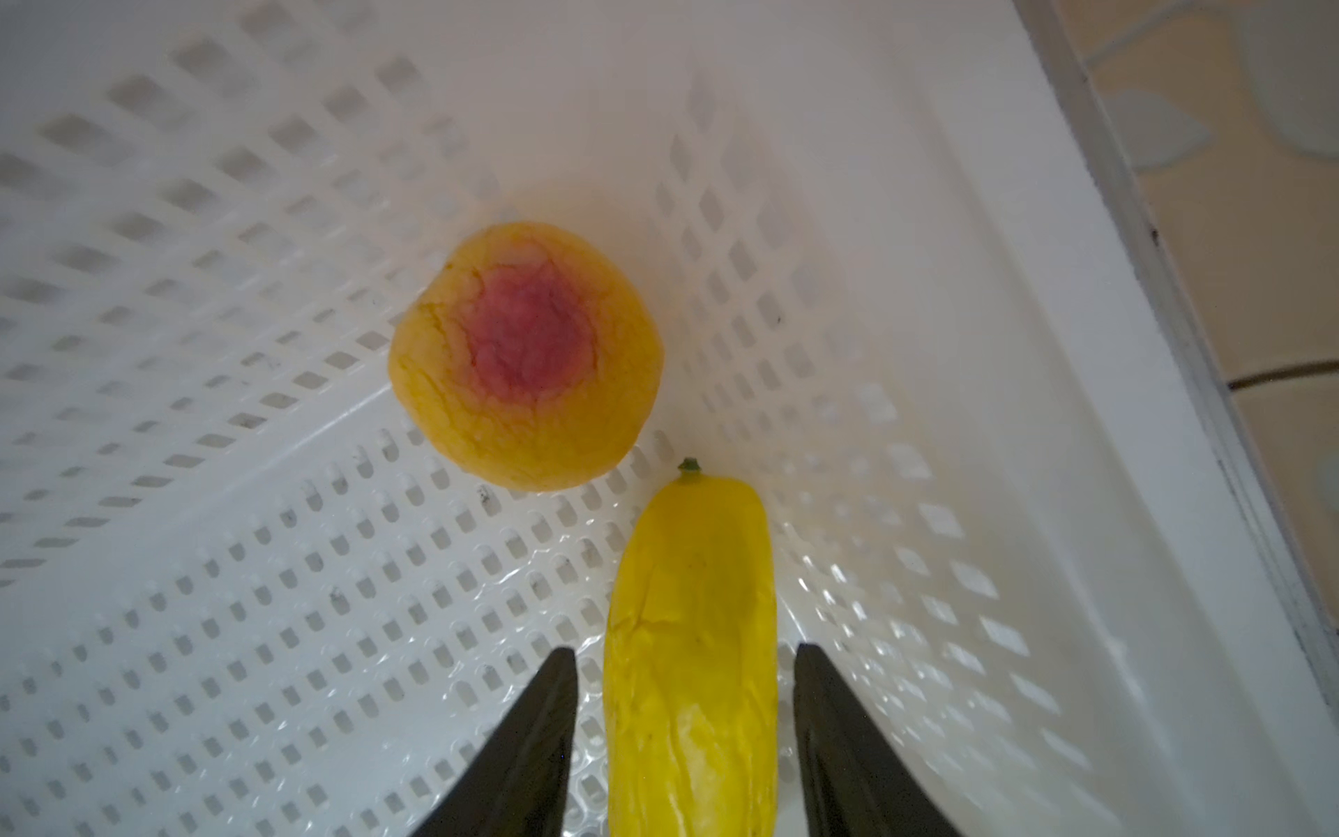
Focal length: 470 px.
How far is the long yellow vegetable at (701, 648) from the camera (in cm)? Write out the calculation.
Physical span ≈ 4.2 cm
Opposite edges: (605, 648), (775, 648)
Span in pixels = 775 - 605 = 170 px
Depth = focal length * physical span / span in pixels = 470 * 4.2 / 170 = 11.6 cm
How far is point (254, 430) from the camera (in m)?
0.14
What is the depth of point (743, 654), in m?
0.11
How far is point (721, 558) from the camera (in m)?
0.12
